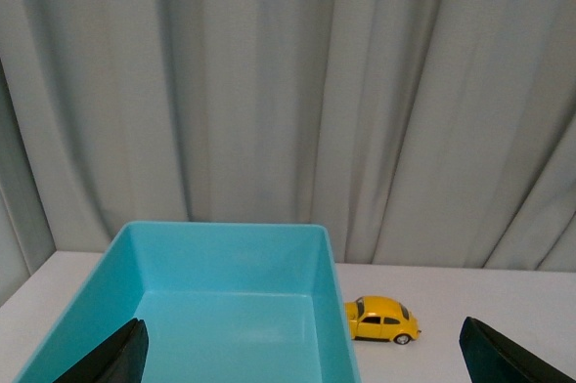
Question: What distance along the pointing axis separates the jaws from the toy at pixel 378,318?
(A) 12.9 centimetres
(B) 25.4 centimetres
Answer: B

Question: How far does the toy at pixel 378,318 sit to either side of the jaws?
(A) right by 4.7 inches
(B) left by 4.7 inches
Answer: A

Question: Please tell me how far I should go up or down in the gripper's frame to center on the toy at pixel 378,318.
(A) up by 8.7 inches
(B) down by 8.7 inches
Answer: B

